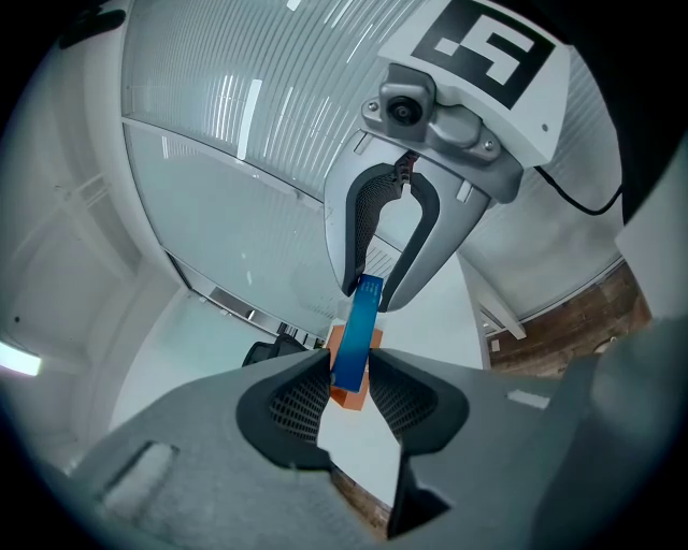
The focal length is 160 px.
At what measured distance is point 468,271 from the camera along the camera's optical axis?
0.379m

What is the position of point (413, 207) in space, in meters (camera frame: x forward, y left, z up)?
(0.417, -0.186, 0.183)

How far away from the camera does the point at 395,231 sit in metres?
0.481

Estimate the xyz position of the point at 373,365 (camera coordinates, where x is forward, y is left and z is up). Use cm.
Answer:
(10.4, -1.9, -6.5)

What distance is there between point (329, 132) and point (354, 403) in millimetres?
719

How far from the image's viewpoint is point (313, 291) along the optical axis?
2.712ft

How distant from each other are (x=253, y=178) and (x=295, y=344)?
1055mm

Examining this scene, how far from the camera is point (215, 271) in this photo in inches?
37.72

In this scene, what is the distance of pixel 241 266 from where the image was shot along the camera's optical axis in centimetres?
82.9

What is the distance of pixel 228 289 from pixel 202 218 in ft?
2.183

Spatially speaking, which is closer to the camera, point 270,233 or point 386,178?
point 386,178

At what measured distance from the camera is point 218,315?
1770 millimetres

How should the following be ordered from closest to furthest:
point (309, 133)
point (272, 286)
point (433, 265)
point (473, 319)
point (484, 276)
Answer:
point (433, 265) < point (473, 319) < point (309, 133) < point (484, 276) < point (272, 286)

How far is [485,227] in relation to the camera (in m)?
0.367

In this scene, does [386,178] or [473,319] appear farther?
[473,319]

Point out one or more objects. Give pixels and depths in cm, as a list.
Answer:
- blue box (357,329): 11.6 cm

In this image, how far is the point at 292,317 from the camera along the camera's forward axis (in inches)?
45.23

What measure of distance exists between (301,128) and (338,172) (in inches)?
15.40
